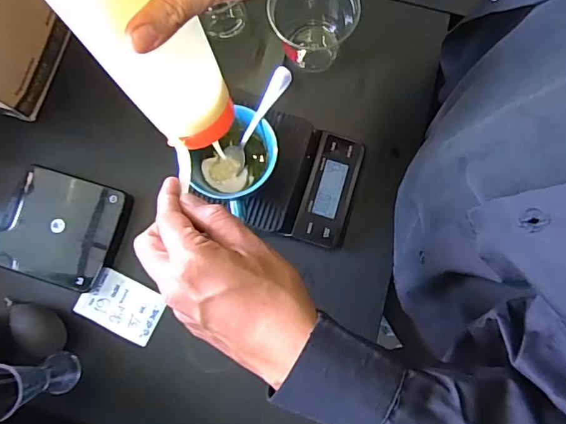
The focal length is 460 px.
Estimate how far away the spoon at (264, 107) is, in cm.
45.4
